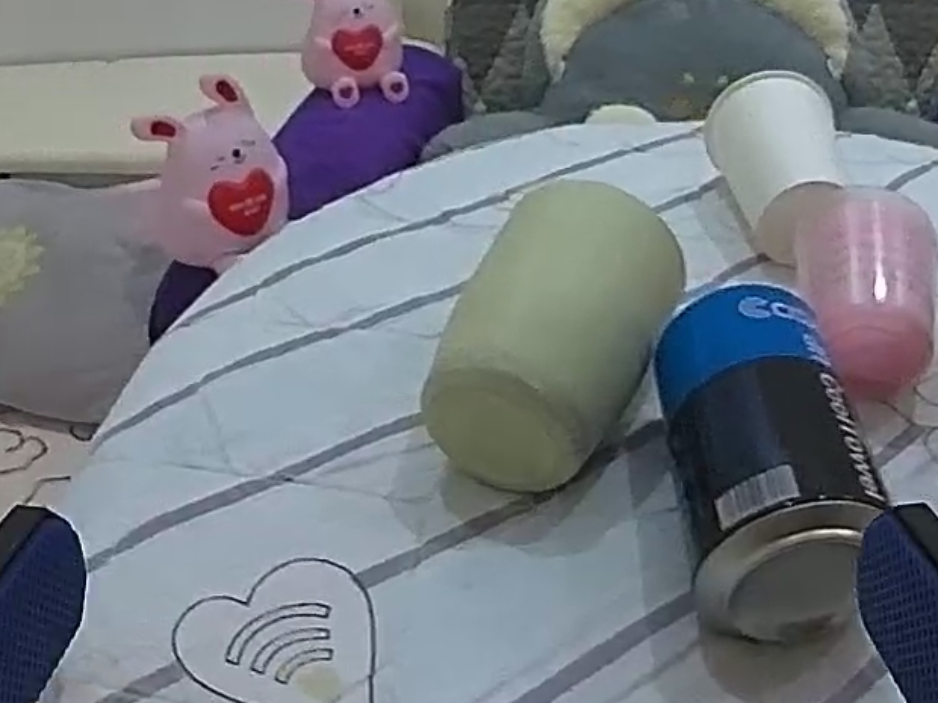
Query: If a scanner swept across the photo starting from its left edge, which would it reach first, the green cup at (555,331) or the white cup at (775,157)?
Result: the green cup
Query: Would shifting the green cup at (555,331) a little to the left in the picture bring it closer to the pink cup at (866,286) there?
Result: no
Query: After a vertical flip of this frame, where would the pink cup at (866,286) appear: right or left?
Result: right
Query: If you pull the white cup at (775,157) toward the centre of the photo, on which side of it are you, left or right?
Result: left
